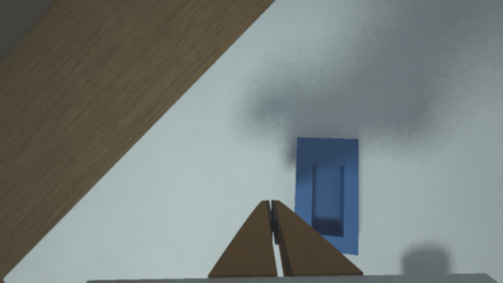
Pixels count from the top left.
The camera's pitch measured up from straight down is 12 deg.
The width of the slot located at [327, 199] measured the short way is 0.023 m.
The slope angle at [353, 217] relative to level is 0 deg.
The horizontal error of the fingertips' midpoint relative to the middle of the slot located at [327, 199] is 0.040 m.
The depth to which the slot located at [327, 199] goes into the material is 0.014 m.
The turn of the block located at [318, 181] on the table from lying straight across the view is 87 deg.
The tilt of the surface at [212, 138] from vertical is 90 deg.
